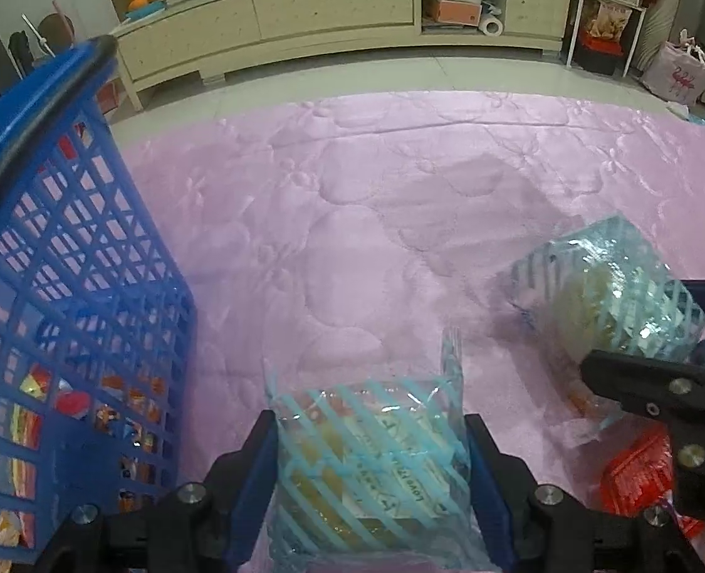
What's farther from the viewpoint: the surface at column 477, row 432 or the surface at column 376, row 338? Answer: The surface at column 376, row 338 is further away.
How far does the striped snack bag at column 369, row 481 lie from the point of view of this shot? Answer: The striped snack bag at column 369, row 481 sits about 3.6 inches away.
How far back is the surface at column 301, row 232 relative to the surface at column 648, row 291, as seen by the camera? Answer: The surface at column 301, row 232 is 3.3 inches farther back.
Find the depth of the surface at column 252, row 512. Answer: Roughly 2.9 inches.
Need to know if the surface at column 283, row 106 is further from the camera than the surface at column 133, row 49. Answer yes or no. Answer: No.
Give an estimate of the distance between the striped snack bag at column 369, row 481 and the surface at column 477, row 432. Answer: 1.3 inches or so.
